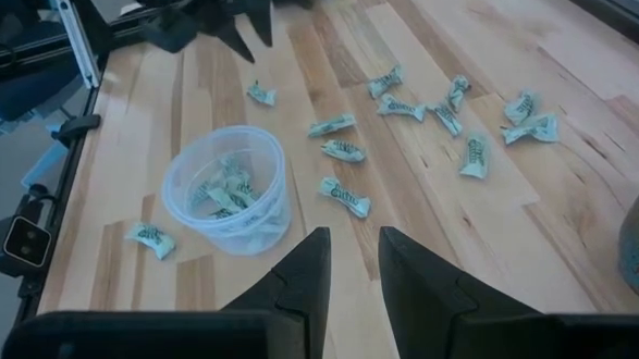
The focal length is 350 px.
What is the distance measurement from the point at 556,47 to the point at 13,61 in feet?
2.94

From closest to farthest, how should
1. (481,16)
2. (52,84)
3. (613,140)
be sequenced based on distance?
(613,140) < (481,16) < (52,84)

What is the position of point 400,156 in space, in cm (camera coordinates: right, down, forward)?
(8.8, -2.5, 38.5)

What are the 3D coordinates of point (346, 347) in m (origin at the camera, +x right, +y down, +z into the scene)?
(0.022, 0.133, 0.278)

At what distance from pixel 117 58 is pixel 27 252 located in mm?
408

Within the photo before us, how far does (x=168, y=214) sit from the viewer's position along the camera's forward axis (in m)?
0.39

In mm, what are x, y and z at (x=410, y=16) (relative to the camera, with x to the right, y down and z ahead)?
(143, -254, 550)

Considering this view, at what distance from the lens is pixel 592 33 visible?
453mm

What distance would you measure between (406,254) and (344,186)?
0.948ft

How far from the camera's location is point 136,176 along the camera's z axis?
435mm

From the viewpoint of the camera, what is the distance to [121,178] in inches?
17.20

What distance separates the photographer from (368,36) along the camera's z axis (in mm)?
536

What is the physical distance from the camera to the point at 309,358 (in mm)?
62

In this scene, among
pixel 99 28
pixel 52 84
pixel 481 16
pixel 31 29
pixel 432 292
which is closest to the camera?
pixel 432 292

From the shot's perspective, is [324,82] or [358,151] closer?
[358,151]

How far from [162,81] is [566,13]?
1.972 ft

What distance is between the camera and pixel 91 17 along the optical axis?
612mm

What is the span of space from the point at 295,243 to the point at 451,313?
28.9 cm

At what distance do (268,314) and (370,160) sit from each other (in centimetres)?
36.0

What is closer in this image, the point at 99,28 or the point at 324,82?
the point at 324,82

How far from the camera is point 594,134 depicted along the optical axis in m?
0.36

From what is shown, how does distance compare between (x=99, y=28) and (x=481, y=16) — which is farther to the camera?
(x=99, y=28)

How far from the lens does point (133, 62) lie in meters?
0.61
